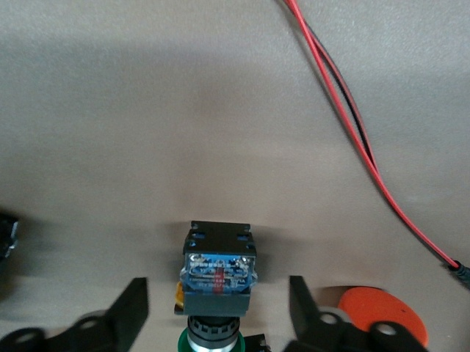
tool tip to the green button at pixel [219, 273]: 3.6 centimeters.
